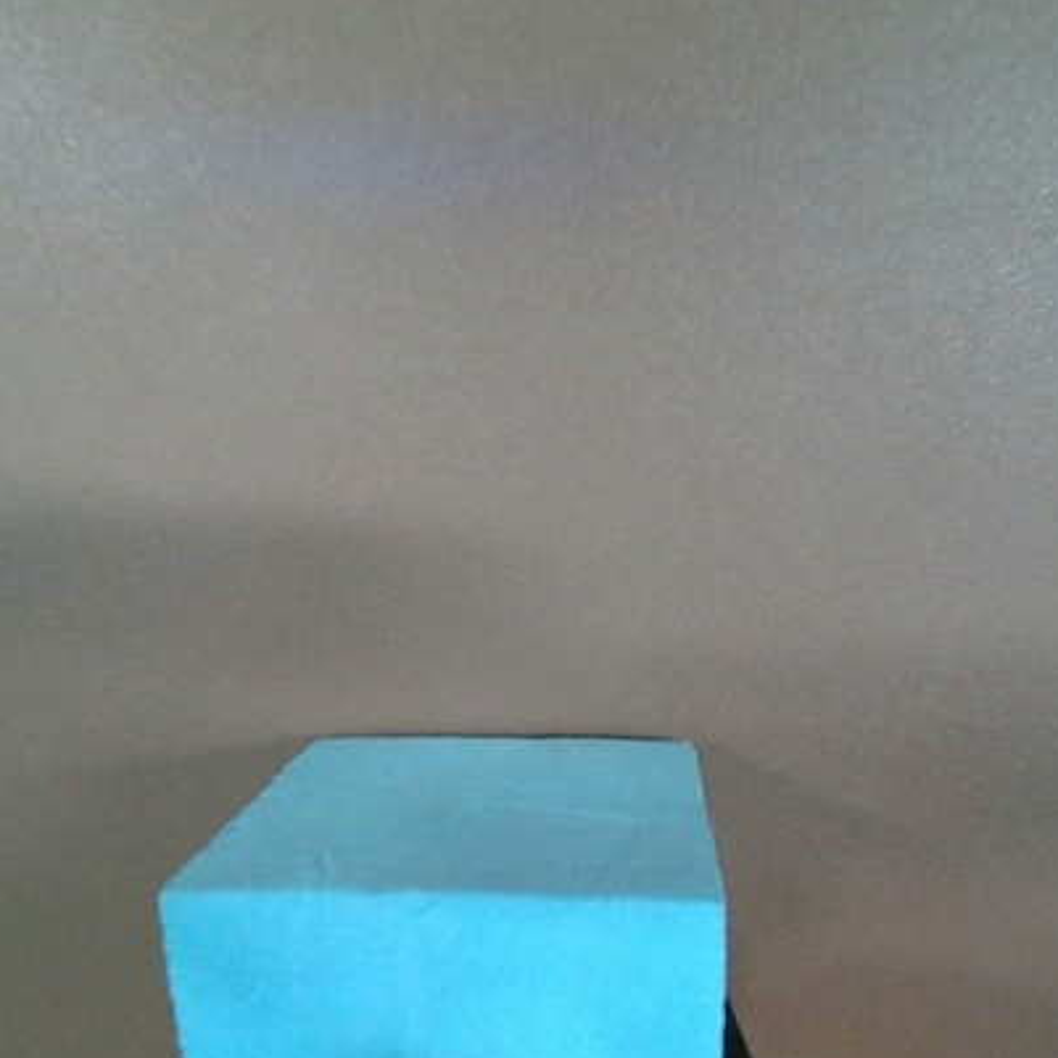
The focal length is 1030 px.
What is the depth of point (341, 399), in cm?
16.1
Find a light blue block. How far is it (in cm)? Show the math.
Pixel: (449, 945)
Edge pixels: (172, 999), (724, 999)
Apparent size = 724 − 172 = 552 px
Real size ≈ 6.1 cm
Distance = focal length × real size / apparent size = 1030 × 6.1 / 552 = 11.4 cm
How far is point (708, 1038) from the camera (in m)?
0.11
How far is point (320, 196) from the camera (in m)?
0.15
